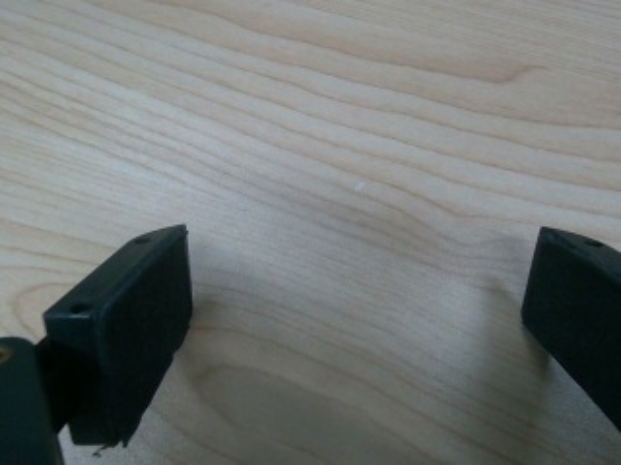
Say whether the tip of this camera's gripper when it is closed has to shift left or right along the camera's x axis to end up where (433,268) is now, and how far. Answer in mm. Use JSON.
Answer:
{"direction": "right", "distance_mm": 21}

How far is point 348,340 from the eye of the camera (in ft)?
0.326

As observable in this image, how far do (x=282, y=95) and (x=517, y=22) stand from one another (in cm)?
9.0

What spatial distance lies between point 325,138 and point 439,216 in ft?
0.134

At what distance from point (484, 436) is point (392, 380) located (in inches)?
0.87

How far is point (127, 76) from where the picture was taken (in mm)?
141

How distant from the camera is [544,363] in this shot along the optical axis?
0.096m

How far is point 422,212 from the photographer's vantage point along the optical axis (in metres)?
0.115

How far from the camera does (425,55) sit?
5.61 inches

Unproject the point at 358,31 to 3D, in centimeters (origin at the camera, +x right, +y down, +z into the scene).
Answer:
(1.7, -7.1, 14.9)

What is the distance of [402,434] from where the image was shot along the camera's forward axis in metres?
0.090

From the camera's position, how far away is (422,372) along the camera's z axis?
9.6 cm

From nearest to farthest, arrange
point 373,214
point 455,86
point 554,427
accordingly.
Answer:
point 554,427, point 373,214, point 455,86

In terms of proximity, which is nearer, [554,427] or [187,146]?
[554,427]

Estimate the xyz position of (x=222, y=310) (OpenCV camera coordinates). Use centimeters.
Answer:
(-2.2, 1.9, 10.3)

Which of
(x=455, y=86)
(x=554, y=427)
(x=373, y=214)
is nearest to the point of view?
(x=554, y=427)

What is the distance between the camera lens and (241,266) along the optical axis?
0.356ft

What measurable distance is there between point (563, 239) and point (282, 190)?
0.229ft

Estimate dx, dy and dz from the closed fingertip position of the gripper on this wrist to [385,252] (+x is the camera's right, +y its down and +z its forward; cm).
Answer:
(0.9, -0.1, -0.3)

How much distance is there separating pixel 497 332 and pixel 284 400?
5.2 centimetres

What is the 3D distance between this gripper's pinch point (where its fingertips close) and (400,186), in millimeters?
25

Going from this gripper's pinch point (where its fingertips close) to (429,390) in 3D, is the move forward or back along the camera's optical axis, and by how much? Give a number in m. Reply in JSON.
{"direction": "back", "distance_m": 0.018}

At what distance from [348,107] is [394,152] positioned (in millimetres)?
22

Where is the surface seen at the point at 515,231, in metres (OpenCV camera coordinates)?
(0.055, 0.000, 0.112)

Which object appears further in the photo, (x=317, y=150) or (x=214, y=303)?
(x=317, y=150)

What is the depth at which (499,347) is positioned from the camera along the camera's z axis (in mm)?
98

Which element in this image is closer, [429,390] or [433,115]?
[429,390]
